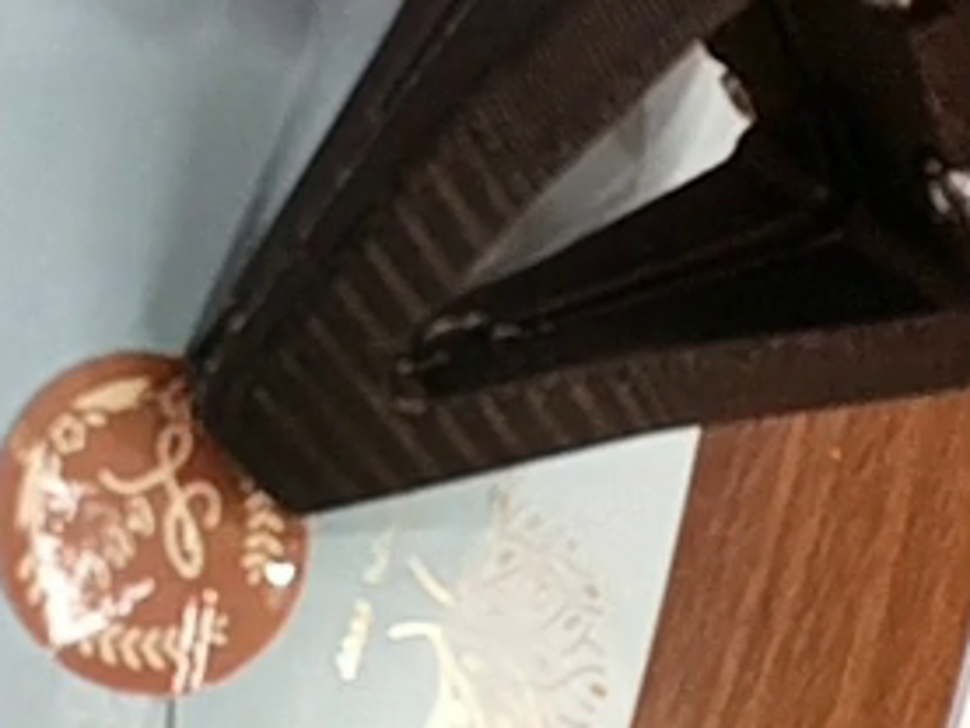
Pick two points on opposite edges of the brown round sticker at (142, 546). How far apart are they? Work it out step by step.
Actual size ≈ 2.9 cm
Opposite edges: (30, 402), (236, 668)
Size in the image = √((236 - 30)² + (668 - 402)²) = 336 px
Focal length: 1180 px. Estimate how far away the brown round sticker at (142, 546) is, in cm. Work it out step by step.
Distance from the camera = focal length × actual size / size in the image = 1180 × 2.9 / 336 = 10.2 cm
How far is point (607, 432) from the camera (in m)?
0.097
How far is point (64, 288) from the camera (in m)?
0.101
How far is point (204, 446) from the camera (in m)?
0.104
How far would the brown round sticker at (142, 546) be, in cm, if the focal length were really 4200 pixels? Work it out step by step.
Distance from the camera = focal length × actual size / size in the image = 4200 × 2.9 / 336 = 36.2 cm
